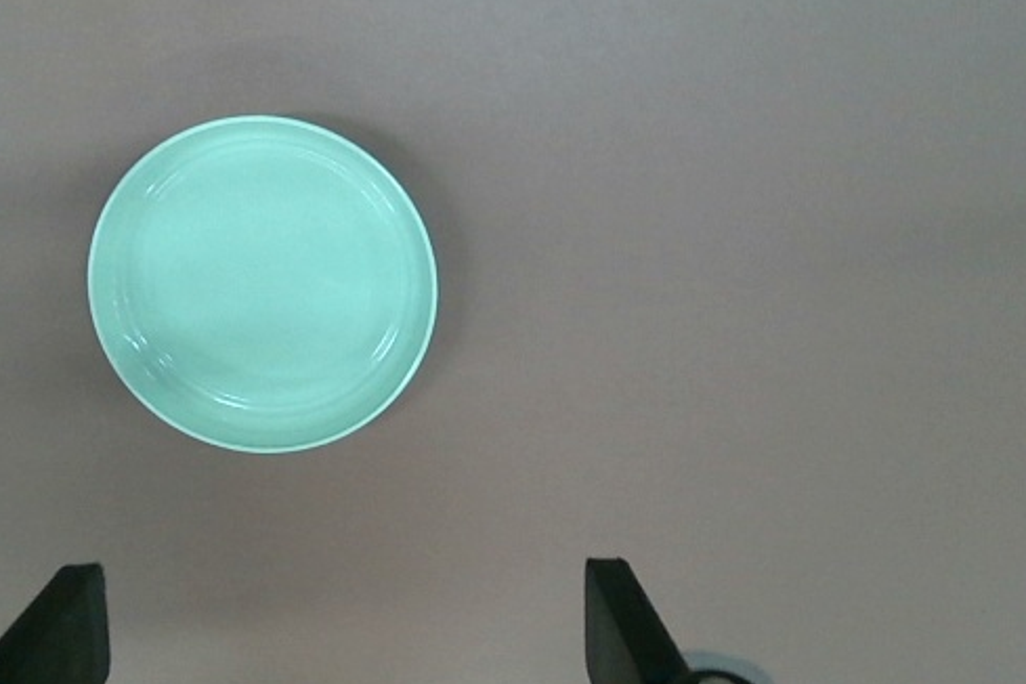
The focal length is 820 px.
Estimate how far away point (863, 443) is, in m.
0.51
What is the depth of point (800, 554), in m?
0.53
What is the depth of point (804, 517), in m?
0.53
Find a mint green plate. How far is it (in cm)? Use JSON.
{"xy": [261, 271], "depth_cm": 48.0}
